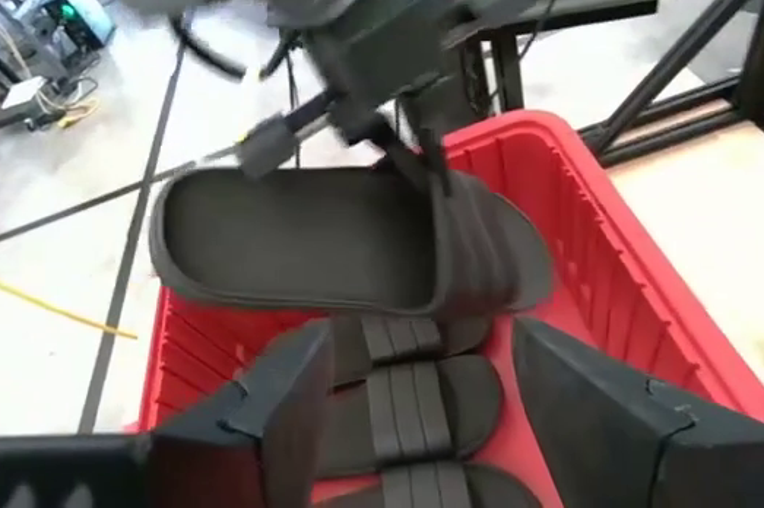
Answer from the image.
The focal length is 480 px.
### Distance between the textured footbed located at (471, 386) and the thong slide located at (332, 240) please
~27.0cm.

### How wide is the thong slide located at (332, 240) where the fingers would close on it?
~9.3cm.

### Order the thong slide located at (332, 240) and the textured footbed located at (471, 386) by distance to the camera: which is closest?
The thong slide.

